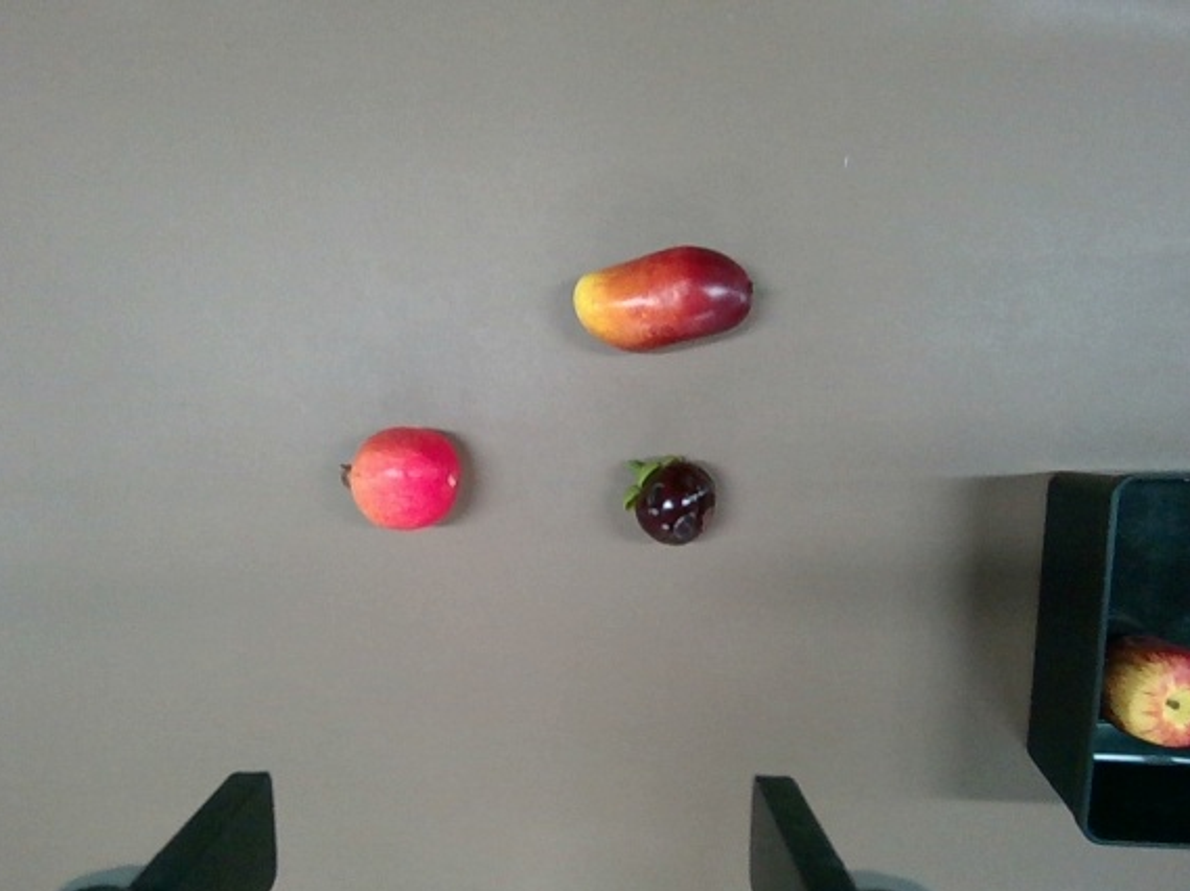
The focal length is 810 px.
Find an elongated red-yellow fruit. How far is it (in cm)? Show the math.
Pixel: (674, 293)
Endpoints: (579, 319), (747, 277)
Size in the image = sqrt((747 - 579)^2 + (319 - 277)^2) = 173 px
Physical size ≈ 11.8 cm
Distance = focal length * physical size / size in the image = 810 * 11.8 / 173 = 55.2 cm
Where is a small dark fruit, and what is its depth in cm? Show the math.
Pixel: (670, 496)
Endpoints: (626, 500), (714, 500)
Size in the image = 714 - 626 = 88 px
Physical size ≈ 6.3 cm
Distance = focal length * physical size / size in the image = 810 * 6.3 / 88 = 58.0 cm
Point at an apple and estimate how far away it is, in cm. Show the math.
Pixel: (1163, 691)
Endpoints: (1159, 746), (1170, 642)
Size in the image = sqrt((1170 - 1159)^2 + (746 - 642)^2) = 105 px
Physical size ≈ 7.0 cm
Distance = focal length * physical size / size in the image = 810 * 7.0 / 105 = 54.0 cm
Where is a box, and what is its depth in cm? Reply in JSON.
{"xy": [1134, 542], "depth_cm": 58.5}
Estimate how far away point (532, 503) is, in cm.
63.3
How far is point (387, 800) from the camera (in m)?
0.688
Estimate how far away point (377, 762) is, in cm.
68.3
